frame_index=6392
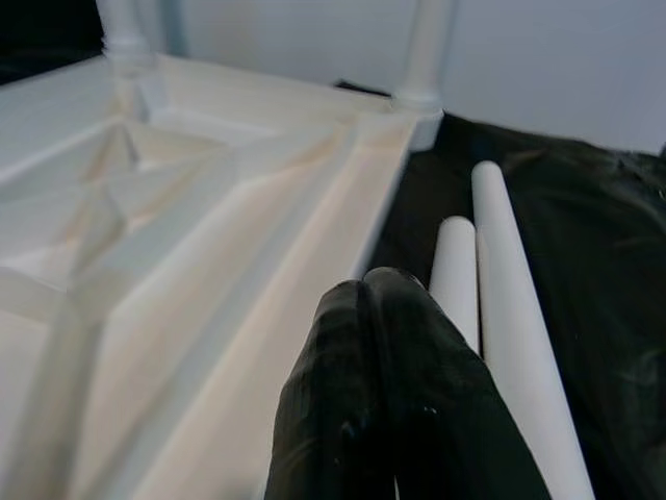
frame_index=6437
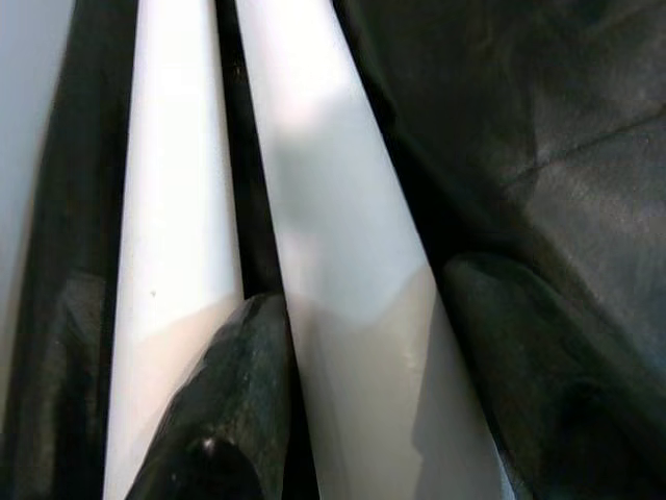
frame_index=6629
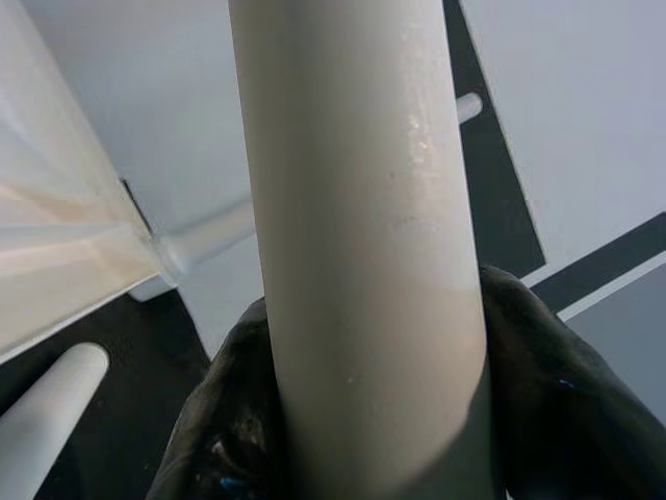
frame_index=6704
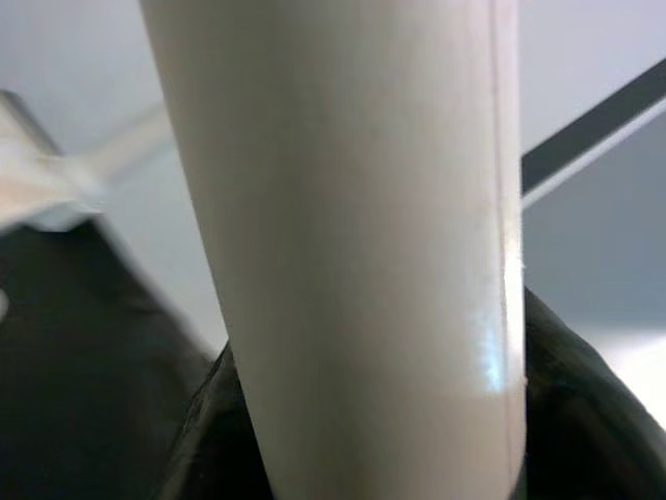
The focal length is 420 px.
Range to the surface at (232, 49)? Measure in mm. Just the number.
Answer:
50
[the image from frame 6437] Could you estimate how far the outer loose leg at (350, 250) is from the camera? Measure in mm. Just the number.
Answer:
98
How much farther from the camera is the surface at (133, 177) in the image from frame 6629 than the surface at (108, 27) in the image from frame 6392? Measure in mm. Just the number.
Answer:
93
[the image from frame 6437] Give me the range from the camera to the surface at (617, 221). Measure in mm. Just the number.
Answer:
88
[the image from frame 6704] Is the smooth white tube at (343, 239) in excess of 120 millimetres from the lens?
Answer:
No.
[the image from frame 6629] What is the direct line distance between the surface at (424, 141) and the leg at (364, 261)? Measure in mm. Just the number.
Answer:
19
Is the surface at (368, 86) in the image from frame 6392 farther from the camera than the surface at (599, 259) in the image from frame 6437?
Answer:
Yes.
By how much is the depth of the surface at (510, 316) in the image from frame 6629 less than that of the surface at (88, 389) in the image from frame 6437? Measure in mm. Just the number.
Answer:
39
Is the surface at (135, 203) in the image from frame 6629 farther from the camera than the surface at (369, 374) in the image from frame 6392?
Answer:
Yes.
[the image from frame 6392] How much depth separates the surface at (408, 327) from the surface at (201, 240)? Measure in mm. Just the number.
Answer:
185
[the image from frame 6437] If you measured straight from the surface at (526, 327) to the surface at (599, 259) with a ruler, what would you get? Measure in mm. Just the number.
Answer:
37
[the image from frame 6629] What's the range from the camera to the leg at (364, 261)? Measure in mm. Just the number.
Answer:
58
